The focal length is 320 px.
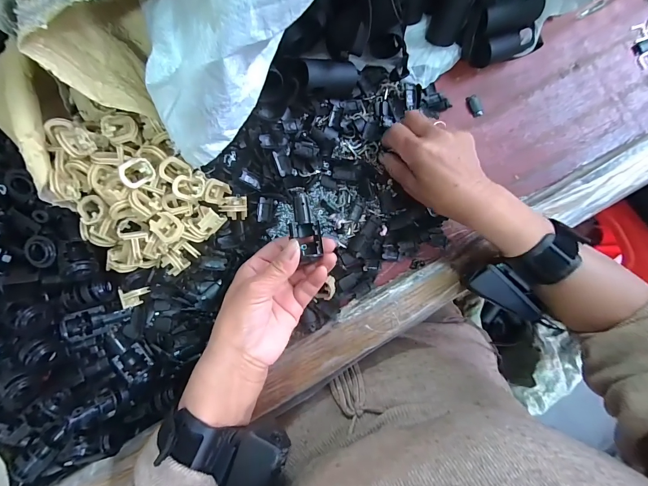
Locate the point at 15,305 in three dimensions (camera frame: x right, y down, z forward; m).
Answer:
(-0.268, 0.054, 0.265)

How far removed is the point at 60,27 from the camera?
21.0cm

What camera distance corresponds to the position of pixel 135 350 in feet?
0.97

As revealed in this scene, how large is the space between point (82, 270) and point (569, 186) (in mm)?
487

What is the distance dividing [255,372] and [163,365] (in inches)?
4.56

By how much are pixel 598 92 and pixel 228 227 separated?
450mm

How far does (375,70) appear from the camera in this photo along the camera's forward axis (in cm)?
33.4

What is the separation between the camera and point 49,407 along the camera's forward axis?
0.836ft

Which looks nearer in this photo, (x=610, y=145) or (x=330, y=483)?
(x=330, y=483)

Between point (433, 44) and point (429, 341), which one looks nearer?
point (433, 44)

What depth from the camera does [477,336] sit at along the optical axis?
473mm

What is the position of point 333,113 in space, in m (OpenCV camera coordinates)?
(0.008, -0.135, 0.326)

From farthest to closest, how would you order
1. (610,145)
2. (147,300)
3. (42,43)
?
(610,145) > (147,300) > (42,43)

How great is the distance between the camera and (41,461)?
0.892ft

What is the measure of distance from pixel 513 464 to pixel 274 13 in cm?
28.6

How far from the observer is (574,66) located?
0.39 meters

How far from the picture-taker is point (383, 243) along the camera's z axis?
0.34 meters

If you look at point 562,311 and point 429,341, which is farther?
point 429,341

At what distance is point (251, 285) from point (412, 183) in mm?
179

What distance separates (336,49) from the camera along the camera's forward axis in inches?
11.56

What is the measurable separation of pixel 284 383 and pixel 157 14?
1.114ft

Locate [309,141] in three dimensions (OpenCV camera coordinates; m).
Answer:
(-0.015, -0.101, 0.314)

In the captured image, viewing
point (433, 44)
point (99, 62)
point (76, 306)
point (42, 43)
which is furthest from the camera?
point (433, 44)
